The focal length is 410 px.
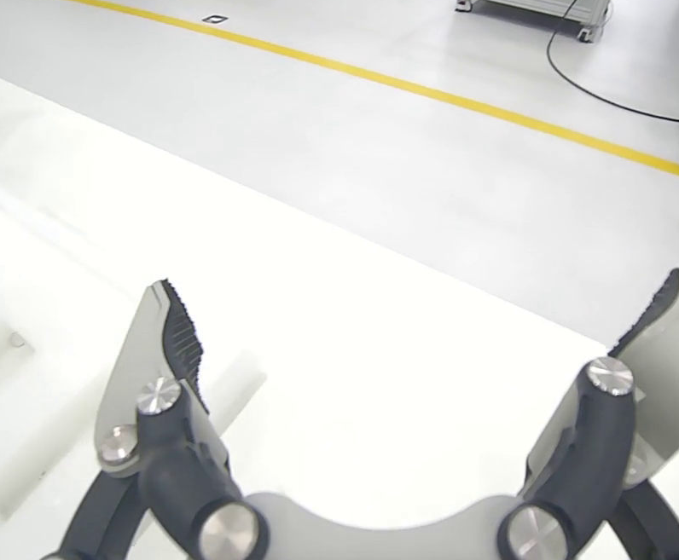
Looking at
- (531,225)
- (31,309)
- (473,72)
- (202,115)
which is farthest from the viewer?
(473,72)

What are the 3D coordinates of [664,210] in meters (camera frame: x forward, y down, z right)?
(1.276, -0.244, 1.160)

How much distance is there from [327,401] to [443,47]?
2.377 m

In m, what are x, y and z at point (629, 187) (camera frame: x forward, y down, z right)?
(1.364, -0.348, 1.086)

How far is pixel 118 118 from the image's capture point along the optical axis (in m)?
1.708

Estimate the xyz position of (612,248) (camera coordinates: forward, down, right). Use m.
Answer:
(1.175, -0.096, 0.859)

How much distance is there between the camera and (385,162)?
1478 millimetres

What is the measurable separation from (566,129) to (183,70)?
5.871ft

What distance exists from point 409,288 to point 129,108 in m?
1.830

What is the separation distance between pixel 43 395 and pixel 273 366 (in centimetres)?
13.7

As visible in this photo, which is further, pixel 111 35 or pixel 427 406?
pixel 111 35

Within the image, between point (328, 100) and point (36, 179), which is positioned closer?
point (36, 179)

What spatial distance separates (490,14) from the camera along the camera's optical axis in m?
2.504

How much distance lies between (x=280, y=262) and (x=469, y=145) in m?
1.397

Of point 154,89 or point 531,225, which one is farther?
point 154,89

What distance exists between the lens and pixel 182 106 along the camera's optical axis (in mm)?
1751

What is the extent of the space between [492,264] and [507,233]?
155 millimetres

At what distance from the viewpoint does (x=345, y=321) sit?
12.82 inches

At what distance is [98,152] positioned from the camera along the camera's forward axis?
0.477 m

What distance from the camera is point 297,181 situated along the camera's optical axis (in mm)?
1421

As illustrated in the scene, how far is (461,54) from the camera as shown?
2.085 m

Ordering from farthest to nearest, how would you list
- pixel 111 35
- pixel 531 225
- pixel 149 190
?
pixel 111 35, pixel 531 225, pixel 149 190

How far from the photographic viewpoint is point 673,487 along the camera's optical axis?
0.757 ft
